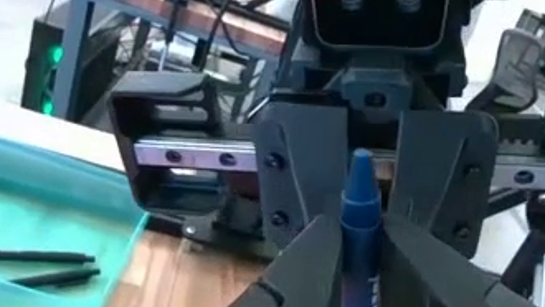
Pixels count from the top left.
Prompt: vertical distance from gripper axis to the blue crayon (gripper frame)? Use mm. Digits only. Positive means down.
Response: -10

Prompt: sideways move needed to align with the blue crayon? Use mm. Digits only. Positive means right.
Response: -2

